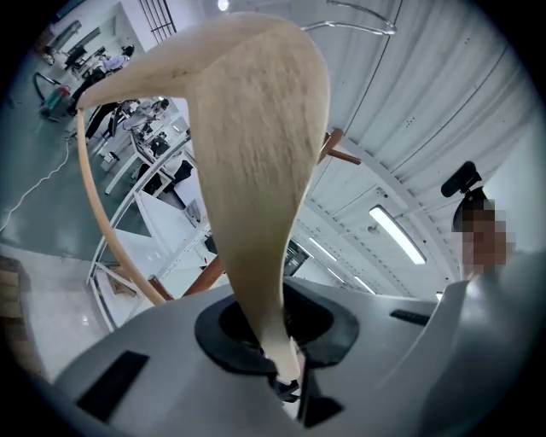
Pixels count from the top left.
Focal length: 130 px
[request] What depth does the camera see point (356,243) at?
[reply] 2.93 meters from the camera.
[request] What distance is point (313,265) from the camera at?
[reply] It's roughly 4.09 meters from the lens.
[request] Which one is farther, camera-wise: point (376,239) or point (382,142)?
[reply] I'd go with point (376,239).
